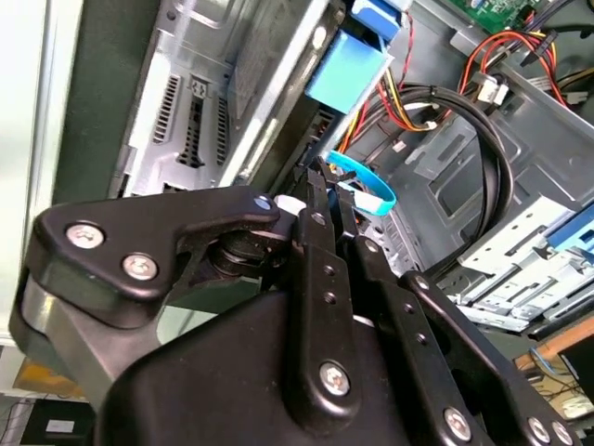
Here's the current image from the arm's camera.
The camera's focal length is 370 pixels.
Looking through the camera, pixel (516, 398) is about 3.3 inches away.
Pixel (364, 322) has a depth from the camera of 3.7 inches.
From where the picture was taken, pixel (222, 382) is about 2.4 inches away.
